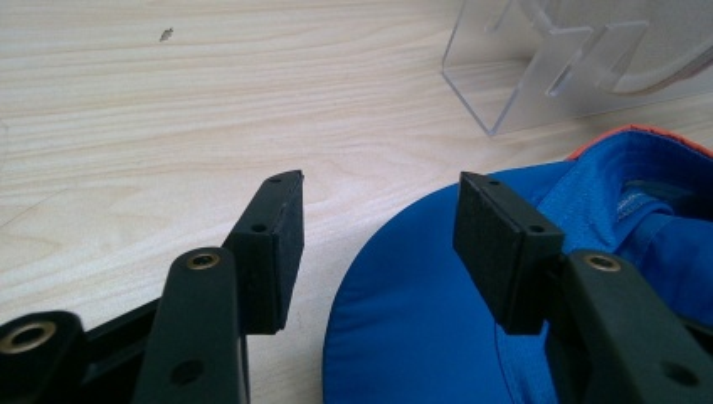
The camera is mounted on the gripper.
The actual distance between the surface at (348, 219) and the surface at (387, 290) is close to 54 millimetres.
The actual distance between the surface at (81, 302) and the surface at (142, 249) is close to 28 millimetres.
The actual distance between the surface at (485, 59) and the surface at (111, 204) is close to 242 millimetres.
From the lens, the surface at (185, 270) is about 69 millimetres away.
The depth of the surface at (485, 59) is 255 millimetres.
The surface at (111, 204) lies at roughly 164 millimetres from the camera.
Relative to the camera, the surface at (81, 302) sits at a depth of 139 millimetres.
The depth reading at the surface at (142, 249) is 154 millimetres.
